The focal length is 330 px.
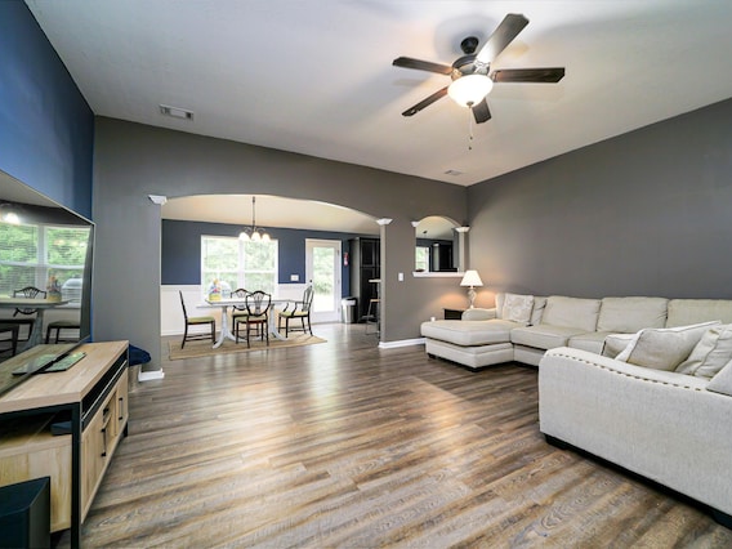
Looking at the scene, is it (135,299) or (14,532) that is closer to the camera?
(14,532)

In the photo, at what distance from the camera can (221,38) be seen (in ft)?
8.04

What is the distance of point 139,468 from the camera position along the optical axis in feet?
6.64

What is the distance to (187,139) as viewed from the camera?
13.2 ft

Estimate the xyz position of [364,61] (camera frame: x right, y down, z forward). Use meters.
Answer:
(-0.01, -1.74, 2.67)

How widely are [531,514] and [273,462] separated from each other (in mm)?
1475

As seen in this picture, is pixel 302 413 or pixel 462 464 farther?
pixel 302 413

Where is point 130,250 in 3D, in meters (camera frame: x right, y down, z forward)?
(-2.61, -0.26, 3.75)

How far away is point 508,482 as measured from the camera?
1808 mm

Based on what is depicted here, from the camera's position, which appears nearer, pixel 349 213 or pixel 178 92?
pixel 178 92

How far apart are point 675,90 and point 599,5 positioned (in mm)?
1714

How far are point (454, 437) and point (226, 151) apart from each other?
161 inches

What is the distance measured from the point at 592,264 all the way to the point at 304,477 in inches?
172

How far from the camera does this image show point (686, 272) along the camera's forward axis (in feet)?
11.3

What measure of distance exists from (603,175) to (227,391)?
5193 mm

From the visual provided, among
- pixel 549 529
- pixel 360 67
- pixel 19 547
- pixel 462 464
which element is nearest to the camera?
pixel 19 547

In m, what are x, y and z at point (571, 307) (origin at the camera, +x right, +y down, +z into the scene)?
(2.69, 0.43, 4.16)

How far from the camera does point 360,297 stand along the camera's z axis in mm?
8364

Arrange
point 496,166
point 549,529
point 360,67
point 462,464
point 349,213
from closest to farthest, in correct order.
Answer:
point 549,529 → point 462,464 → point 360,67 → point 496,166 → point 349,213

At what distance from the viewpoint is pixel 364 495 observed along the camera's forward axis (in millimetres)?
1731

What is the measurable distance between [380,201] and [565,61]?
308 cm

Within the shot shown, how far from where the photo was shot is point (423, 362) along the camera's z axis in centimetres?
437

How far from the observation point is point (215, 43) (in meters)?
2.51
